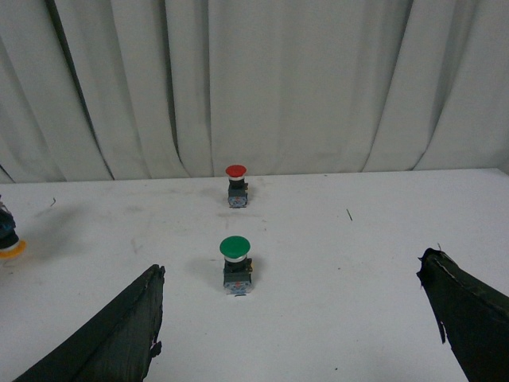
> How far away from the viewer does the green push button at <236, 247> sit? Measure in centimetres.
38.8cm
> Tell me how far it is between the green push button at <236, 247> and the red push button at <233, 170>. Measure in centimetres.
21.5cm
